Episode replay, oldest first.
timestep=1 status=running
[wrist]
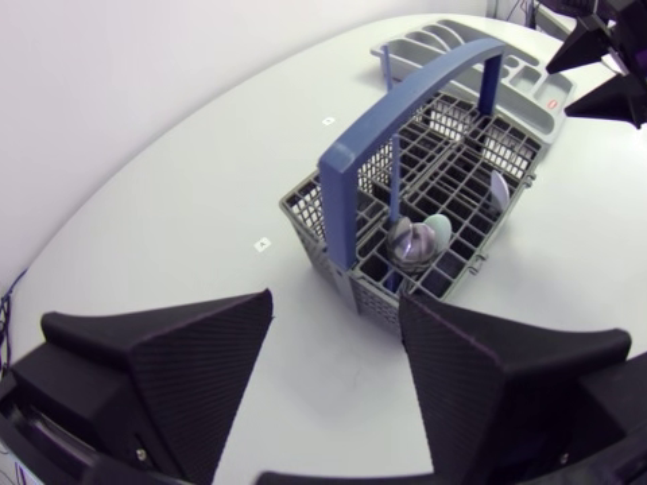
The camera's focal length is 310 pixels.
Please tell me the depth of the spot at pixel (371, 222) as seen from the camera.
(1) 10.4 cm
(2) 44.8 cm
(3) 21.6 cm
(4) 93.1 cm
(3) 21.6 cm
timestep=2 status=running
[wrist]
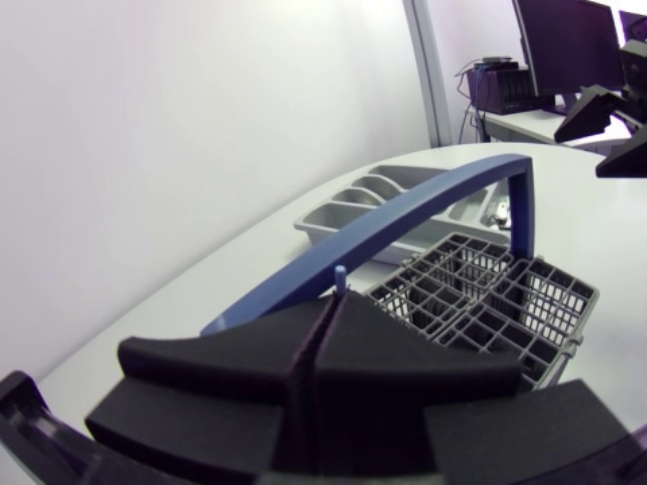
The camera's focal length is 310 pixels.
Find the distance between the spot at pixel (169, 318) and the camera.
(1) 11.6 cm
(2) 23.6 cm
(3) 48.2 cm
(3) 48.2 cm
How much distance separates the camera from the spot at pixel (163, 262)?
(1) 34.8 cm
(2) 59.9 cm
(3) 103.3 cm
(2) 59.9 cm
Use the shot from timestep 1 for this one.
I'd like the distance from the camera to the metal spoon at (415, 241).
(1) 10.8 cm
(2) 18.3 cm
(2) 18.3 cm
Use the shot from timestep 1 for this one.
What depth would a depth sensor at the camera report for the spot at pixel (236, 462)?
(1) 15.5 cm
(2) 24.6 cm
(2) 24.6 cm
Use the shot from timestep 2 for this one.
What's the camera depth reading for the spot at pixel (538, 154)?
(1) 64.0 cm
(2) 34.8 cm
(1) 64.0 cm
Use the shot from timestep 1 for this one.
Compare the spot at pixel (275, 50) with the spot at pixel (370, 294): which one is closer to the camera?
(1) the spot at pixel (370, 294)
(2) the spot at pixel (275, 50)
(1) the spot at pixel (370, 294)
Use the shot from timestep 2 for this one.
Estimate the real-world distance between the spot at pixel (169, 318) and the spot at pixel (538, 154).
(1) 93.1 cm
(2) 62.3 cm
(1) 93.1 cm
